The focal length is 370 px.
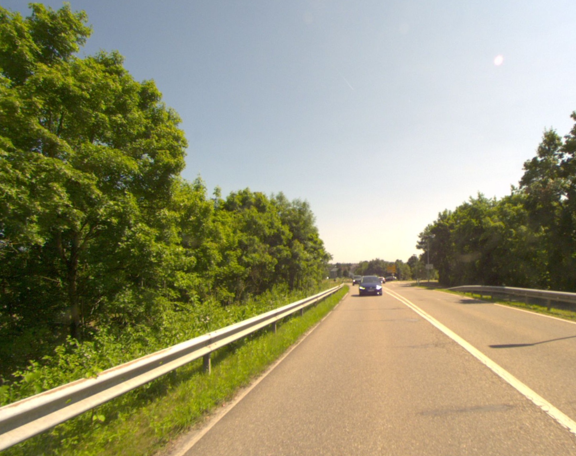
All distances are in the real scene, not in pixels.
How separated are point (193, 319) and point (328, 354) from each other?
5.79m

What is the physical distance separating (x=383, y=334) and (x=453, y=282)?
44226mm

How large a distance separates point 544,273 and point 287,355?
2521 centimetres

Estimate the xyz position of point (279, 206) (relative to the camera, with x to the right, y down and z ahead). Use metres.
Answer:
(-0.42, -1.82, 34.15)

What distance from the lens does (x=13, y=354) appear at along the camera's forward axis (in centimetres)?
949

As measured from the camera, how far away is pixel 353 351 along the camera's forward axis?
25.0ft

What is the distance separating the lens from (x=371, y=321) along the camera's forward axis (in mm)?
12571

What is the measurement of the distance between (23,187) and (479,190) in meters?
37.6

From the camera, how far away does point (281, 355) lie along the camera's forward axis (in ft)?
24.3

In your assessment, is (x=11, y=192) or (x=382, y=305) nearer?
(x=11, y=192)

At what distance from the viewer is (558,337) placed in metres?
7.23

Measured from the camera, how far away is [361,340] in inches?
352

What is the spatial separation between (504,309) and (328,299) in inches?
451

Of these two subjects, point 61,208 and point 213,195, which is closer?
point 61,208

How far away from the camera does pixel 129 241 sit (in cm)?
1002

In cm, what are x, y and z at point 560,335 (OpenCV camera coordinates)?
(661, 254, 745)

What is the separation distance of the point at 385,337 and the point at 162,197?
7.08 m

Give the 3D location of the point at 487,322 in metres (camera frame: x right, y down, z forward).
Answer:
(6.25, 2.91, 10.18)

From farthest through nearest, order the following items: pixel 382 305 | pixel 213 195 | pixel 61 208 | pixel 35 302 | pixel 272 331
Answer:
pixel 213 195 → pixel 382 305 → pixel 35 302 → pixel 272 331 → pixel 61 208

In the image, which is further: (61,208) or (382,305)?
(382,305)

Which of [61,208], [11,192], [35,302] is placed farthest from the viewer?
[35,302]

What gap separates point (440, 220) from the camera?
48666 mm

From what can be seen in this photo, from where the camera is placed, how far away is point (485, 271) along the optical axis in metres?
33.2
